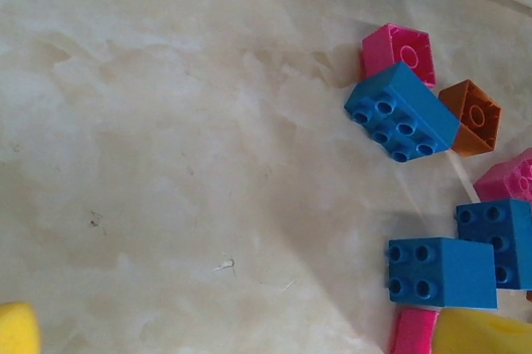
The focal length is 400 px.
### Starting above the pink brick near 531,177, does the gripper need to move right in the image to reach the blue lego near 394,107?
no

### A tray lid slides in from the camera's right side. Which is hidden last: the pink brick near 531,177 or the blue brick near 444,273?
the blue brick

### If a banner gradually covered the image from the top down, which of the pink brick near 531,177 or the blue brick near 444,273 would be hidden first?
the pink brick

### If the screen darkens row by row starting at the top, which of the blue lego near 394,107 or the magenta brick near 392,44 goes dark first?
the magenta brick

